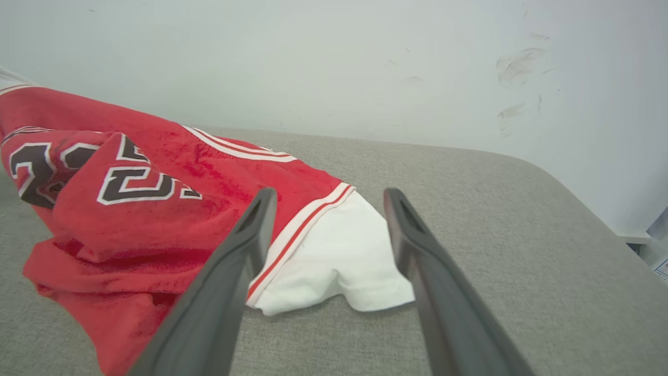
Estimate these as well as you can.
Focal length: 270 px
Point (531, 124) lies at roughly 57.5 centimeters from the camera.
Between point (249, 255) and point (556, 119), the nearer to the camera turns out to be point (249, 255).
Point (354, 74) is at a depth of 54.1 centimeters.
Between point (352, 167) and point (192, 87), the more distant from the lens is point (192, 87).
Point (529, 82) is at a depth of 53.0 centimeters.
